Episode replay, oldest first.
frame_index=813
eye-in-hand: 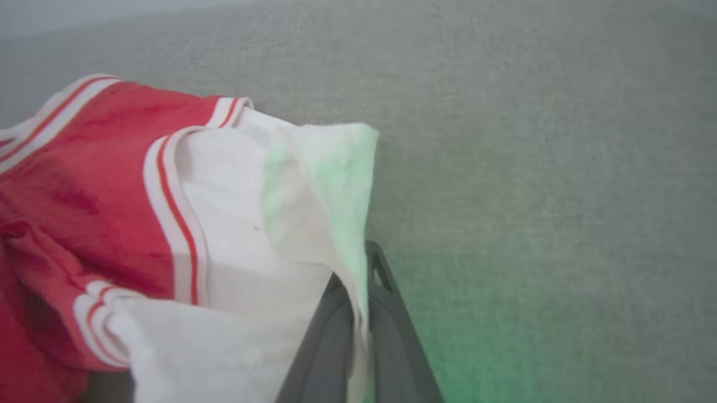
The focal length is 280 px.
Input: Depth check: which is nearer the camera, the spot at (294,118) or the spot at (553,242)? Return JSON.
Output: {"answer": "spot at (553,242)"}
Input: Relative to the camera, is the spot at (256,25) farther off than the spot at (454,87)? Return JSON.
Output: {"answer": true}
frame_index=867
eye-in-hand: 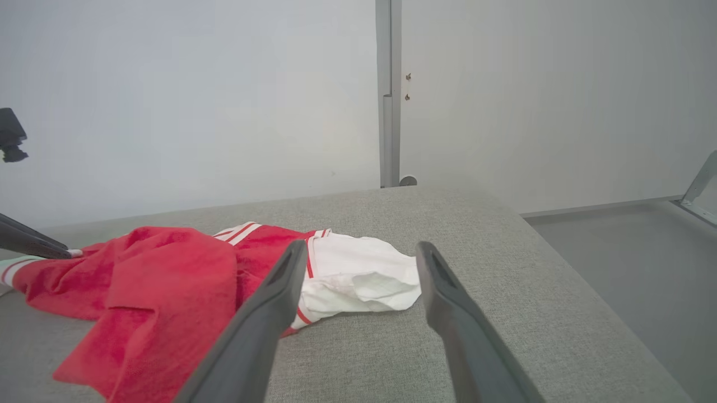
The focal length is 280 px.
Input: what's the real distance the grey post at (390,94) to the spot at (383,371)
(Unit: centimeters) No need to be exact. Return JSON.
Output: {"answer_cm": 46}
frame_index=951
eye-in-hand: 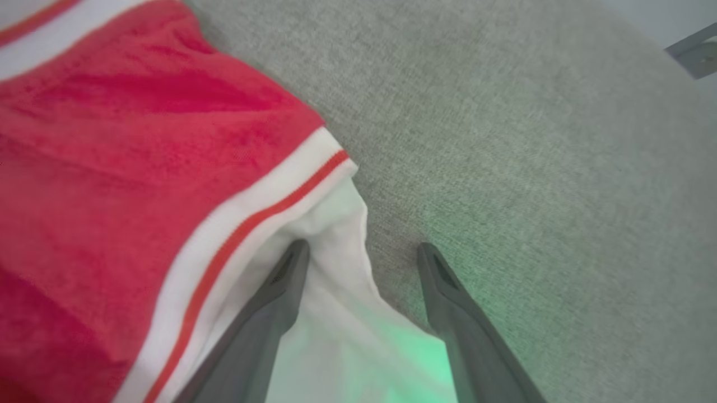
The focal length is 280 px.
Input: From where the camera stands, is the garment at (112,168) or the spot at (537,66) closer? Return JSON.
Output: {"answer": "garment at (112,168)"}
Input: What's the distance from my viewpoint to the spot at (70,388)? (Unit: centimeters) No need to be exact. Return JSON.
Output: {"answer_cm": 8}
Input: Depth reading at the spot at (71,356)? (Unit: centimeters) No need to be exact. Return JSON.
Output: {"answer_cm": 7}
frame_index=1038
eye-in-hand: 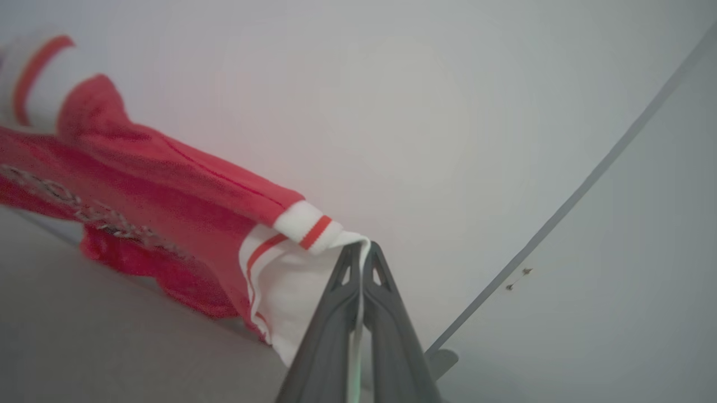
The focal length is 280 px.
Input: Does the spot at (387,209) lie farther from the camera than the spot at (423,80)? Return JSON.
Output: {"answer": true}
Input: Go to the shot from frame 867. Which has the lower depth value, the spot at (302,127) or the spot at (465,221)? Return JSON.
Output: {"answer": "spot at (465,221)"}
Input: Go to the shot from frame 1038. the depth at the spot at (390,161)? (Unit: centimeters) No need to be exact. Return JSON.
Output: {"answer_cm": 34}
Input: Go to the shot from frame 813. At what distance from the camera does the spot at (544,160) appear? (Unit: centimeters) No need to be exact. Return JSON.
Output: {"answer_cm": 14}
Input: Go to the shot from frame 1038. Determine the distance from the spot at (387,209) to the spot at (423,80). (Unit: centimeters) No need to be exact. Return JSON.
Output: {"answer_cm": 16}
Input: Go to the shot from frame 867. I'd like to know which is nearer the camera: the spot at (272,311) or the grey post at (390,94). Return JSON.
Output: {"answer": "spot at (272,311)"}
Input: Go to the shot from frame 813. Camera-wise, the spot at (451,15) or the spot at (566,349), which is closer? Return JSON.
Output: {"answer": "spot at (566,349)"}
